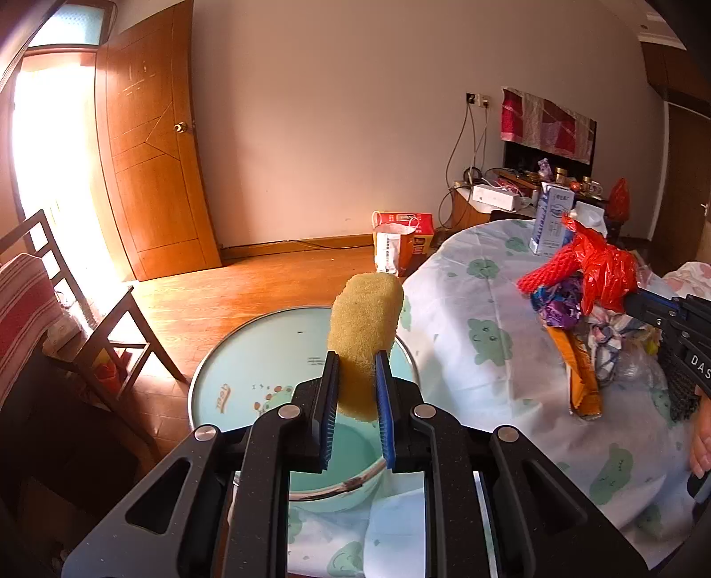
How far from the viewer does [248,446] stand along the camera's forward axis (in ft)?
0.192

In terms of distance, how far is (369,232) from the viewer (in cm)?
181.3

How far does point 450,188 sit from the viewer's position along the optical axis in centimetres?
167.0

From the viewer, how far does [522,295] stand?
1.033ft

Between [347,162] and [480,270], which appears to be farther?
[347,162]

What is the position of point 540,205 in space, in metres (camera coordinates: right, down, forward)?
(0.331, -0.156, 0.394)

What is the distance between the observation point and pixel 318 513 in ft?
0.962

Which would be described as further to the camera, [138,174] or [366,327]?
[138,174]

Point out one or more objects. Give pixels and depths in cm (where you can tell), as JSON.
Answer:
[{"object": "yellow oblong sponge", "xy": [365, 329], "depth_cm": 12.5}, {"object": "wooden chair", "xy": [113, 317]}]

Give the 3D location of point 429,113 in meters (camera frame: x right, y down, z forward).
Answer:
(0.448, -1.099, 1.383)

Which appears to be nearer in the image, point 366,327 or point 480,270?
point 366,327

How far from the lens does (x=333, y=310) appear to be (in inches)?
5.42

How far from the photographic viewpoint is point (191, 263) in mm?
1641

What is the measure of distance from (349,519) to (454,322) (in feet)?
1.004

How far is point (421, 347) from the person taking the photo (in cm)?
32.2

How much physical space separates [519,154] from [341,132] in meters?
1.166

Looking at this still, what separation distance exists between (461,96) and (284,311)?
177.5cm

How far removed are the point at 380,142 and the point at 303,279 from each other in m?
0.945
